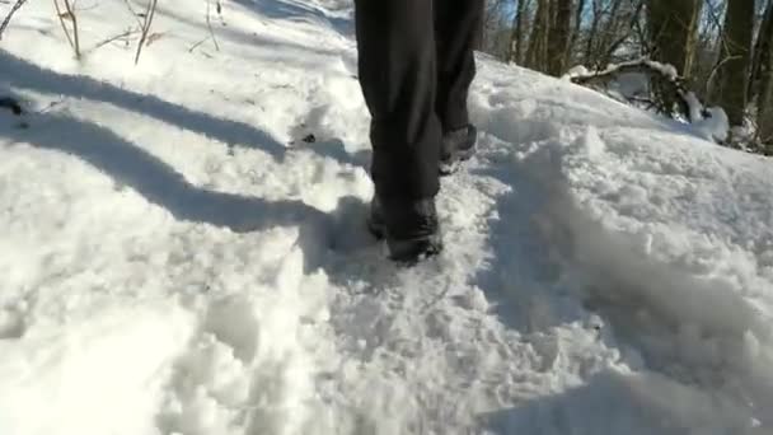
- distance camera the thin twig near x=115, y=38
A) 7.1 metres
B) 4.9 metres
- B
